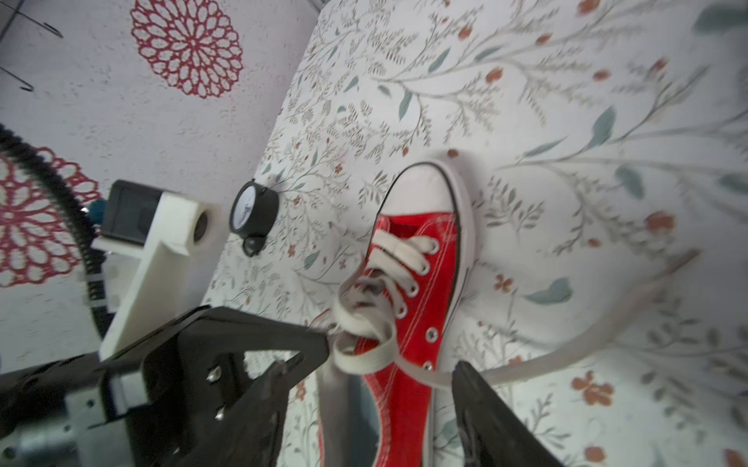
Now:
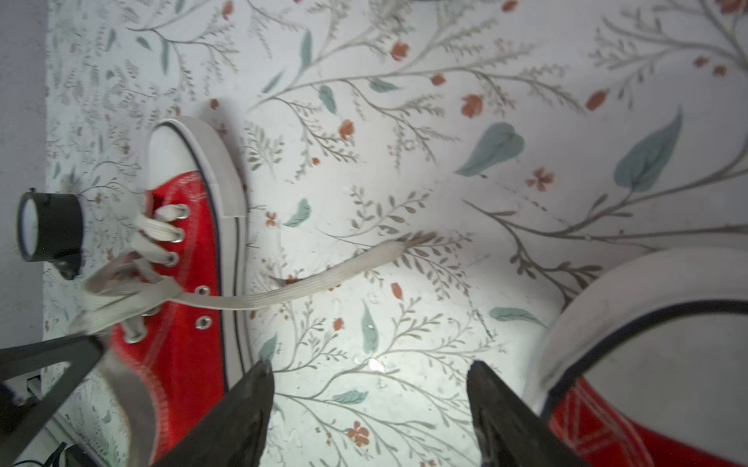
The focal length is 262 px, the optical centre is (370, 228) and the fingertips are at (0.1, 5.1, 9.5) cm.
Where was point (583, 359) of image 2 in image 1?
out of view
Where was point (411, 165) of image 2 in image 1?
out of view
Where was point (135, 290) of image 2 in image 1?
[380, 307]
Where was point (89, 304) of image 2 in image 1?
[335, 305]
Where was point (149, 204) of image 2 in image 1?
[386, 227]
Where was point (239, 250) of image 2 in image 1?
[458, 301]
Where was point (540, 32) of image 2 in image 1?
out of view
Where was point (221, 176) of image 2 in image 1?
[468, 224]
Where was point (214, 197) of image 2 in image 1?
[461, 242]
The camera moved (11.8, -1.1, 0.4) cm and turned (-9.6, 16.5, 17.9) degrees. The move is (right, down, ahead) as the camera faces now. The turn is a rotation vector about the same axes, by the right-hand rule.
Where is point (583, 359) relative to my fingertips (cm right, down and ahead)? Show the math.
Same point in image 1: out of view, so can't triangulate
Estimated depth ≈ 11.5 cm
Right of the camera ≈ 9.4 cm
Down from the camera ≈ 5.4 cm
From the fingertips = (right, down, depth) - fingertips = (9.4, 5.4, 11.5) - (0.1, 5.1, 9.5) = (9.3, 0.3, 2.0) cm
Would the fingertips close on that exact spot? no
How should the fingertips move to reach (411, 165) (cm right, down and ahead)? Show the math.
Same point in image 1: out of view, so can't triangulate
Estimated depth ≈ 15.6 cm
Right of the camera ≈ 2.4 cm
Down from the camera ≈ -3.5 cm
From the fingertips = (right, down, depth) - fingertips = (2.4, -3.5, 15.6) - (0.1, 5.1, 9.5) = (2.3, -8.6, 6.1) cm
Would the fingertips close on that exact spot? no
